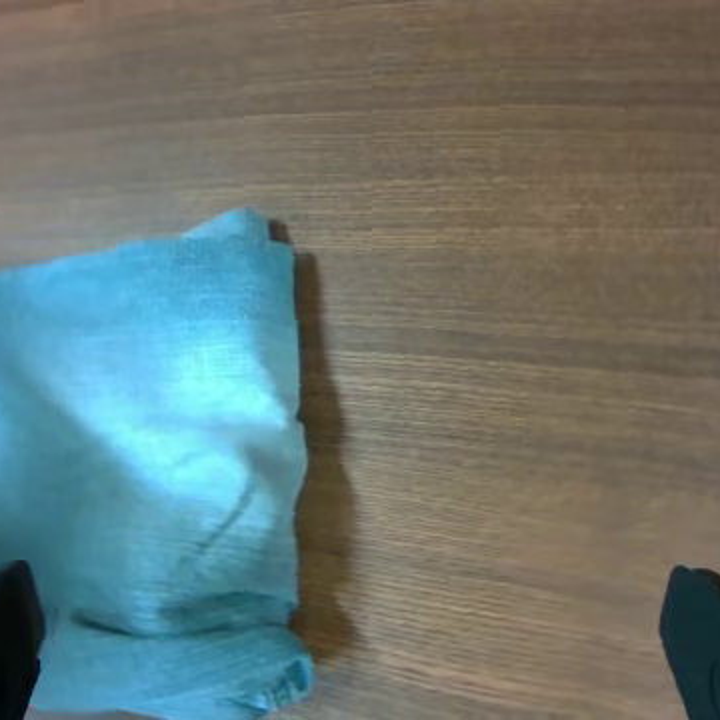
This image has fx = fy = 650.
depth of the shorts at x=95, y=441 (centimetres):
32.2
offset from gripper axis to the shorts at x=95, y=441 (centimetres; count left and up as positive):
[13.6, -10.1]
